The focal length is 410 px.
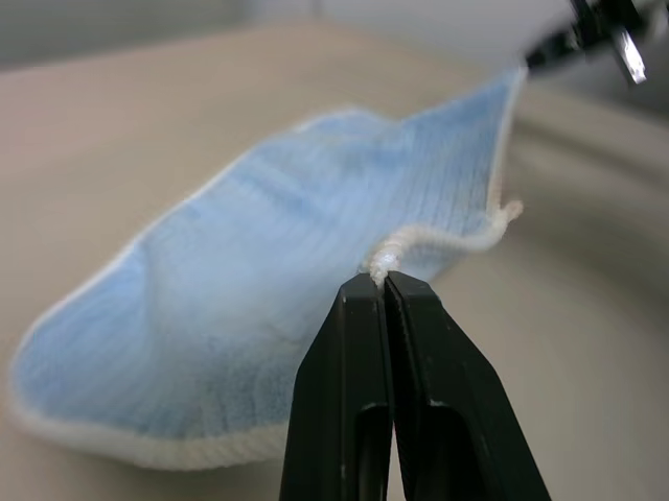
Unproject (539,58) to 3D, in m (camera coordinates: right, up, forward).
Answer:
(0.161, 0.152, 0.319)

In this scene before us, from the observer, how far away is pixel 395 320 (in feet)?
0.252

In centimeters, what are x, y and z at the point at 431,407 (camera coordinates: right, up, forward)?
(1.4, -2.3, 5.9)

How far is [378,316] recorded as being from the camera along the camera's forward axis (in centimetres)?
7.4

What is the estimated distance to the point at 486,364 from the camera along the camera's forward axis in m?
0.066

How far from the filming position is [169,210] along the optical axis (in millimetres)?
266

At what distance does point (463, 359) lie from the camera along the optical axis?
66mm

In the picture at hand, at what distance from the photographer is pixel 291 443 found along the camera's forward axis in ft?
0.191

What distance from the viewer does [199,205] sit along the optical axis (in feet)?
0.892

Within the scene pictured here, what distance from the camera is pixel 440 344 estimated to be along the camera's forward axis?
2.66 inches

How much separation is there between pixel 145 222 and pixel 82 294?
65 millimetres

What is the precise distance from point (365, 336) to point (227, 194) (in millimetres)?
232

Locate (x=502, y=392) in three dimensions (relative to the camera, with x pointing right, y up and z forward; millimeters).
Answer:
(26, -22, 62)

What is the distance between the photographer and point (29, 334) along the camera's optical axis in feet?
0.621
